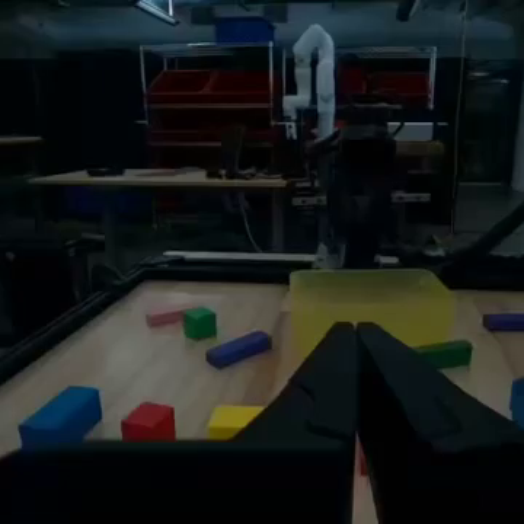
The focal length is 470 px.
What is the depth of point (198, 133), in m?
3.71
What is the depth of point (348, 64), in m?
3.80
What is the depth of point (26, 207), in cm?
358.5
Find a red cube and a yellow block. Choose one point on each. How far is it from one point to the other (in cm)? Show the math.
Red cube: pixel (147, 427), depth ≈ 36.6 cm
Yellow block: pixel (232, 417), depth ≈ 37.5 cm
Offset in the image plane ≈ 6.5 cm
Depth offset = 37.5 − 36.6 = 0.9 cm
Total distance = √(offset in the image plane² + depth offset²) = √(6.5² + 0.9²) = 6.6 cm
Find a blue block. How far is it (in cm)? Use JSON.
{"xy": [63, 421], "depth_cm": 37.5}
